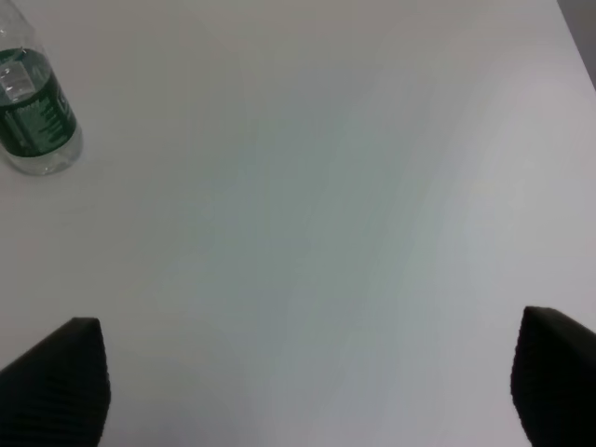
The approach depth from the fingertips to the bottle at column 33, row 116 is about 25.0cm.
The side of the gripper that the bottle at column 33, row 116 is on is the left.
